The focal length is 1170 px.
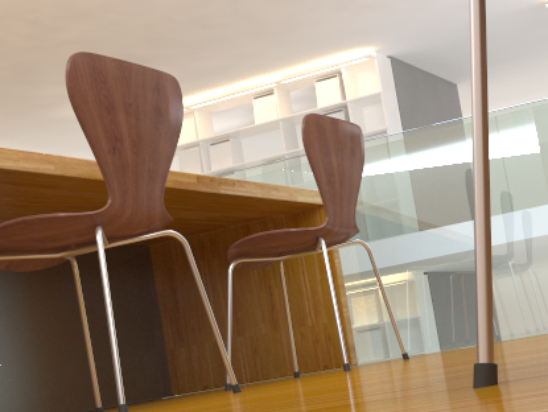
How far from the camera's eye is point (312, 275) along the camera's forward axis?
4014mm

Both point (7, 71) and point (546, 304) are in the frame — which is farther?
point (7, 71)

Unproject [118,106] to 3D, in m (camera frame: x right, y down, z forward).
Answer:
(-0.30, -0.19, 2.34)

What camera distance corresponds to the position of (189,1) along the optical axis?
8929 mm

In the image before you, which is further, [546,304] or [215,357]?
[215,357]

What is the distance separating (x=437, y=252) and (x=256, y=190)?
0.74 meters

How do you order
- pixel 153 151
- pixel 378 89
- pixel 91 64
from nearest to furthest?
pixel 91 64 → pixel 153 151 → pixel 378 89

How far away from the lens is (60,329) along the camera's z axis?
379 cm

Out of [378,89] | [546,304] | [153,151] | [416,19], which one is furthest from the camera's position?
[378,89]

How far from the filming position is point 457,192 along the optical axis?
3937mm

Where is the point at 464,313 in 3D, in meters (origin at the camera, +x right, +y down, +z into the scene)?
(0.64, 0.36, 3.90)

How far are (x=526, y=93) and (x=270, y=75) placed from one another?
3999 mm

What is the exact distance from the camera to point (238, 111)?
12409 mm

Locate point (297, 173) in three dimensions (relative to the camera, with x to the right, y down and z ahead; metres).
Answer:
(0.09, -0.11, 4.18)

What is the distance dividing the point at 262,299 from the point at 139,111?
180 cm

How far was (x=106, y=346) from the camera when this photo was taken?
3.98 metres

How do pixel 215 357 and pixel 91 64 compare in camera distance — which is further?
pixel 215 357

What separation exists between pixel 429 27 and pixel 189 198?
23.7 ft

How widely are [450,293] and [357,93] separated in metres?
7.26

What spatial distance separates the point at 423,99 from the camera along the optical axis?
11624 mm

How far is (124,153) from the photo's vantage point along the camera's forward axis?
235 cm

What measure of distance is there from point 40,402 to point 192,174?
914 millimetres

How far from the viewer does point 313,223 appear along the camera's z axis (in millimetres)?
4020
